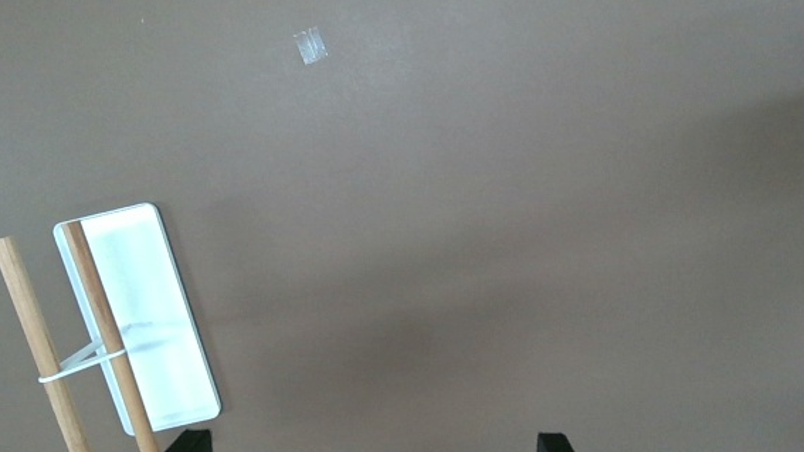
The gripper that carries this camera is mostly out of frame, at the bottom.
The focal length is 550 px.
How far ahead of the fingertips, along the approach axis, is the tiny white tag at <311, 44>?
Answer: Roughly 15.0 inches.
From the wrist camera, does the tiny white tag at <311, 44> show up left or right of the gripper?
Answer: Left.
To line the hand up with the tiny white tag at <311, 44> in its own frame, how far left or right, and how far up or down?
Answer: Left 3.4 inches, up 8.4 inches.
